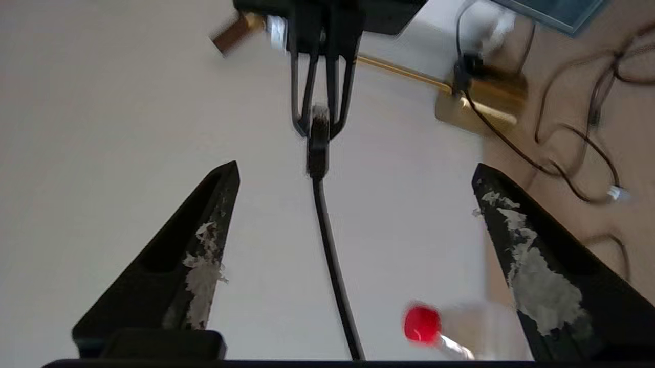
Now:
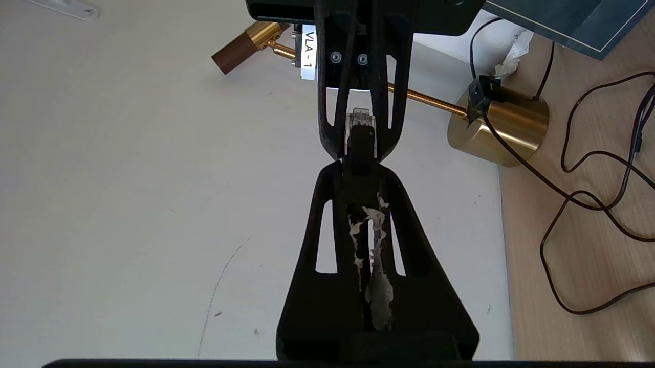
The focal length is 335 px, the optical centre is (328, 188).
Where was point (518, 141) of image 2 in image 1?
[498, 114]
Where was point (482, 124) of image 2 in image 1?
[464, 101]
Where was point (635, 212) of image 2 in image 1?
[589, 178]
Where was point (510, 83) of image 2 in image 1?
[496, 57]
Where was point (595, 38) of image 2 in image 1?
[569, 18]
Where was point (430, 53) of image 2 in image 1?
[420, 27]
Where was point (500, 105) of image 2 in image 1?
[482, 81]
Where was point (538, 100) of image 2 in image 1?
[518, 75]
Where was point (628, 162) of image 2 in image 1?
[586, 137]
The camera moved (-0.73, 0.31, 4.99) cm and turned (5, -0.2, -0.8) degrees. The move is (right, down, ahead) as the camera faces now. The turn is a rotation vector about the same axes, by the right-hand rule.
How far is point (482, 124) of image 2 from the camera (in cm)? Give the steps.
In image 1: (464, 101)
Lens distortion: small
Without the rotation = (464, 101) rotated by (-5, 0.2, 0.8) degrees = (464, 133)
Disparity in x = 464 - 482 = -18 px
Pixels from centre = 464 - 328 = 136 px
Depth = (focal length · move right - pixels from centre · move ahead) / disparity = (335 · (-0.73) - 136 · 4.99) / (-18) = (-244.55 - 678.64) / (-18) = -923.19 / (-18) = 51.3 cm
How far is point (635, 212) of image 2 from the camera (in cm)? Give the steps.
In image 1: (589, 178)
Lens distortion: small
Without the rotation = (589, 178) rotated by (-5, 0.2, 0.8) degrees = (591, 211)
Disparity in x = 591 - 635 = -44 px
Pixels from centre = 591 - 328 = 263 px
Depth = (focal length · move right - pixels from centre · move ahead) / disparity = (335 · (-0.73) - 263 · 4.99) / (-44) = (-244.55 - 1312.37) / (-44) = -1556.92 / (-44) = 35.4 cm
